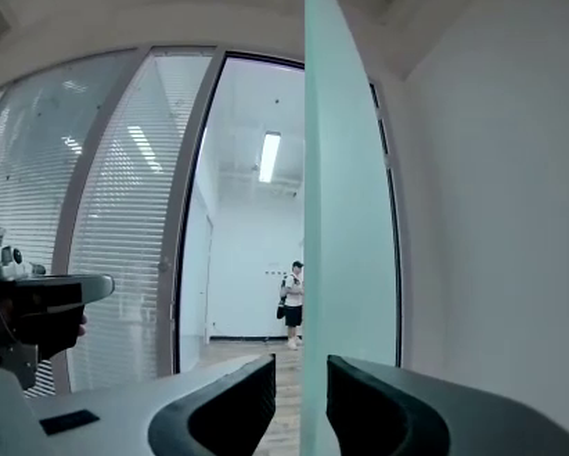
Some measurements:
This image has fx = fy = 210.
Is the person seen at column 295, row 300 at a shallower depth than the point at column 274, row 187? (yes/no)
yes

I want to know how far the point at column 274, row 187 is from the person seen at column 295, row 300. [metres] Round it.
~2.59 m

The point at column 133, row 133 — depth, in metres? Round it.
The camera is 0.77 m from the point at column 133, row 133.

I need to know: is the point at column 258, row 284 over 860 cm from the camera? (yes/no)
no

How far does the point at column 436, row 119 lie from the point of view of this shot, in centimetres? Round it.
Close to 95 cm.

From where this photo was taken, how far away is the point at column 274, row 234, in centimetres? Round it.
Somewhere near 458 cm.

